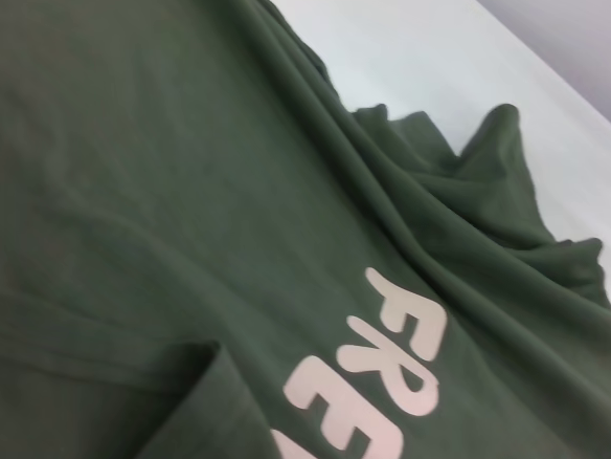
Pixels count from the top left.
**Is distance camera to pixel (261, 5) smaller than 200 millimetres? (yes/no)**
no

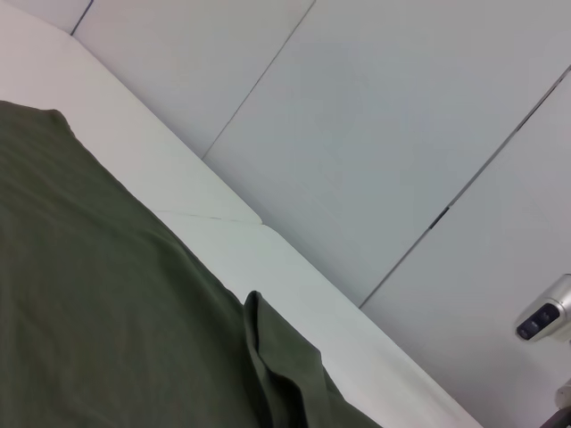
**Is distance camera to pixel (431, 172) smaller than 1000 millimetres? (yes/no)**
yes

